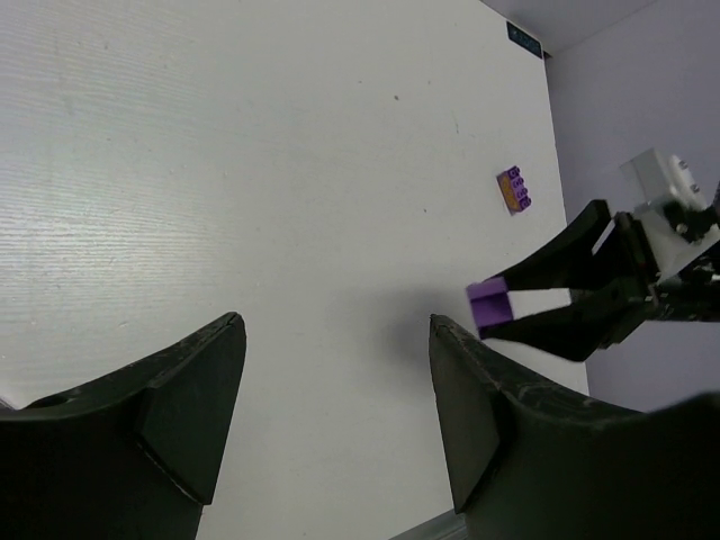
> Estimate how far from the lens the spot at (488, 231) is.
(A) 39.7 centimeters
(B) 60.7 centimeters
(B) 60.7 centimeters
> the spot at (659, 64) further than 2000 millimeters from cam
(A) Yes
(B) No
(B) No
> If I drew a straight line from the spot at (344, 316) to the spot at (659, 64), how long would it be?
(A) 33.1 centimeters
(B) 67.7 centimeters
(B) 67.7 centimeters
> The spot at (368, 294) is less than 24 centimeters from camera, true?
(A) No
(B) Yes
(A) No
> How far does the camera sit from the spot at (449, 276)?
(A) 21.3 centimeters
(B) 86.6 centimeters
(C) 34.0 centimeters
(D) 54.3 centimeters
(D) 54.3 centimeters
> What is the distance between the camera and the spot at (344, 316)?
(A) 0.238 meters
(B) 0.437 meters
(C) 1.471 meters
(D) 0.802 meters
(B) 0.437 meters
